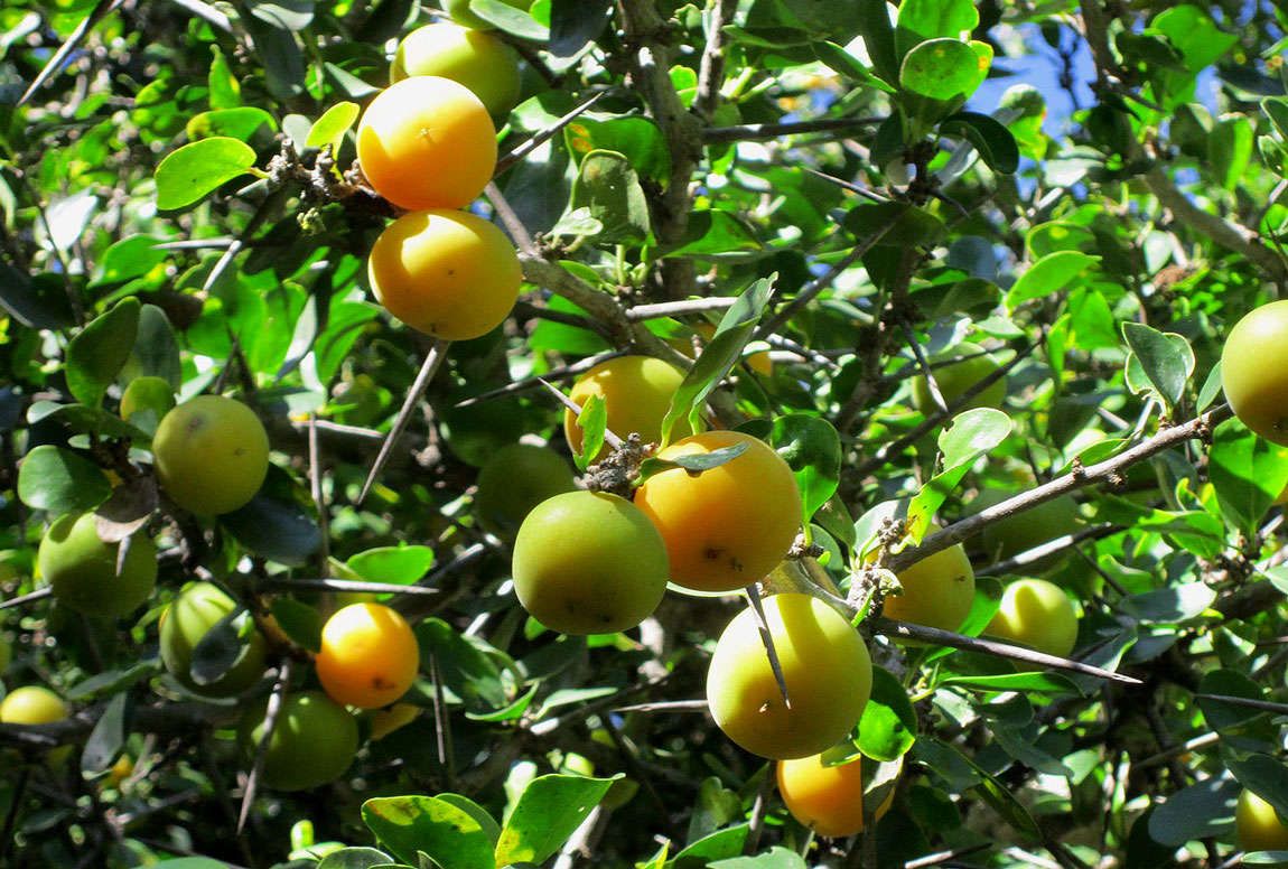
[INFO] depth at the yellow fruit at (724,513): 33.2 cm.
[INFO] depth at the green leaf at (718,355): 33.7 cm.
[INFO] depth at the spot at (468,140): 38.8 cm.
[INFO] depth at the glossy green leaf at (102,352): 44.4 cm.
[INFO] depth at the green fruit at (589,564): 31.9 cm.
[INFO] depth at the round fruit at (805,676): 33.6 cm.
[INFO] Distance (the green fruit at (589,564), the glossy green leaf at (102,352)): 19.4 cm.
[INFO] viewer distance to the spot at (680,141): 47.9 cm.
